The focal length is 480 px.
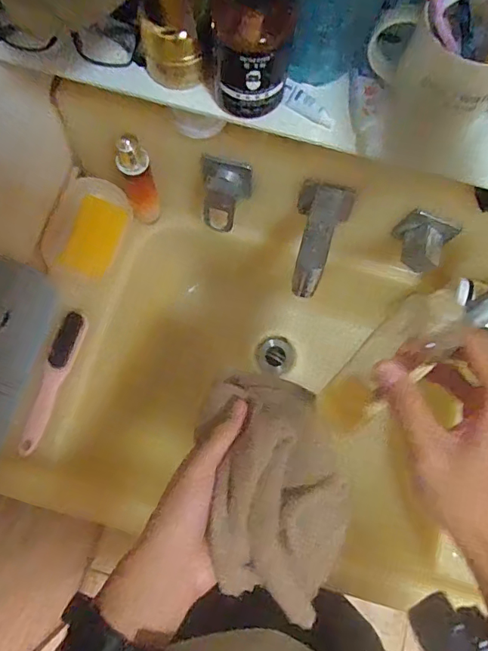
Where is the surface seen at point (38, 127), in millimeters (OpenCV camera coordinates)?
(-225, -216, 519)

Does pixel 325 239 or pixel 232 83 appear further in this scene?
pixel 325 239

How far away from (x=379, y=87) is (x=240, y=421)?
31.0cm

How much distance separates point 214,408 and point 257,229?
1.230 feet

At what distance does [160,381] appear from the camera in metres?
0.715

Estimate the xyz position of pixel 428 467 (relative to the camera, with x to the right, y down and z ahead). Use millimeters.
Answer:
(108, 83, 278)

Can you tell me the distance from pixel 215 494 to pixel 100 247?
1.339 ft

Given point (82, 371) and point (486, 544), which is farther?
point (82, 371)

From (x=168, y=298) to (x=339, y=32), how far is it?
42.9cm

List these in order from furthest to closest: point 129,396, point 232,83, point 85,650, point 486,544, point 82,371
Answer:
point 129,396
point 82,371
point 232,83
point 85,650
point 486,544

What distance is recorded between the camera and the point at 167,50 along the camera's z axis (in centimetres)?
38.1

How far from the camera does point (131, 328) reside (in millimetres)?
670

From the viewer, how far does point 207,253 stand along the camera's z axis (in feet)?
2.489

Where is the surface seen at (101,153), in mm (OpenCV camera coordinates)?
(-179, -216, 597)

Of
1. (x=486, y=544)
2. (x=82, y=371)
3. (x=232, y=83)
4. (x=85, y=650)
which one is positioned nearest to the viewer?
(x=486, y=544)

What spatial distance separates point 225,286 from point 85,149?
0.299 m

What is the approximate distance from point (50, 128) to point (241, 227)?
27.6cm

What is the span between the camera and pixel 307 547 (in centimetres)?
35.2

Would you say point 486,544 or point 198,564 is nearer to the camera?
point 486,544

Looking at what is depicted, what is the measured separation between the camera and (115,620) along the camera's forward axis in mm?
319

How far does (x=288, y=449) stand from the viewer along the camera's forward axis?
34.2 cm

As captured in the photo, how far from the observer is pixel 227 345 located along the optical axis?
79.0 cm

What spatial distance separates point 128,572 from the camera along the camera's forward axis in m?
0.332
